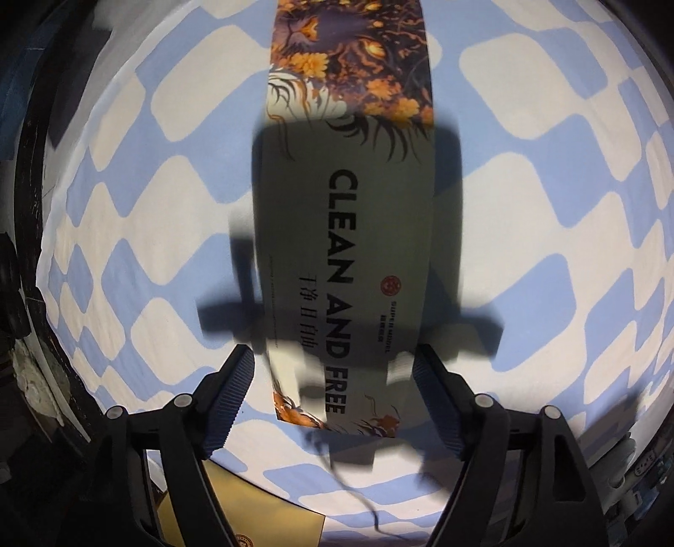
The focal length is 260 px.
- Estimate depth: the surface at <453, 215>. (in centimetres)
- Roughly 10.0 centimetres
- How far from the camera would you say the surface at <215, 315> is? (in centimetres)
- Roughly 13.4 centimetres
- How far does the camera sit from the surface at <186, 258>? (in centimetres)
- Roughly 12.7 centimetres
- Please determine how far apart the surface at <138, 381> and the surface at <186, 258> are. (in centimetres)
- Roughly 14.9 centimetres
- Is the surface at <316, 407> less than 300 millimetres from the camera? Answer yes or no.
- Yes
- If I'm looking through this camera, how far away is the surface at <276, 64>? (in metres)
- Roughly 0.077 metres
